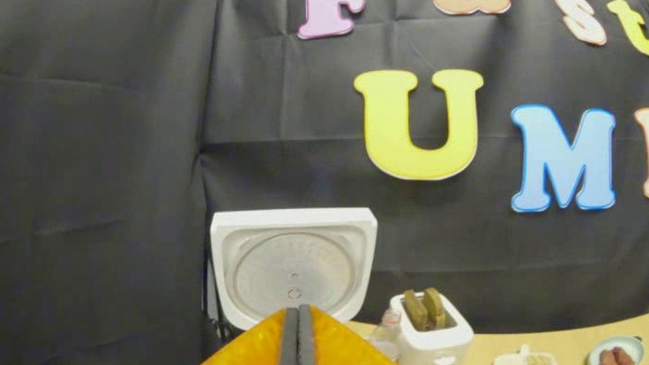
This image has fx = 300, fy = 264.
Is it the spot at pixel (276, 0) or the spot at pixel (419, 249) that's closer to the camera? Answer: spot at pixel (419, 249)
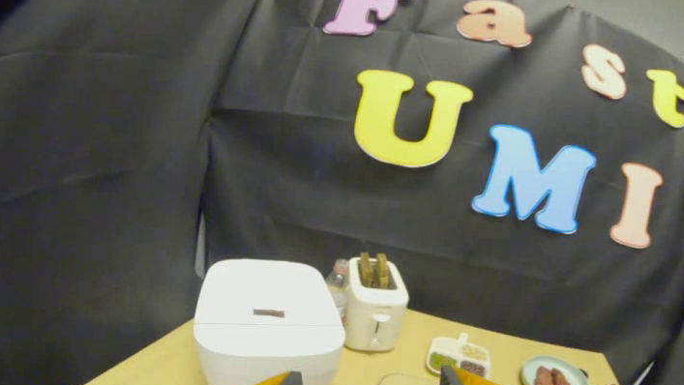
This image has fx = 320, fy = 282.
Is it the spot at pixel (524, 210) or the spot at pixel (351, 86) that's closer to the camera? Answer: spot at pixel (524, 210)
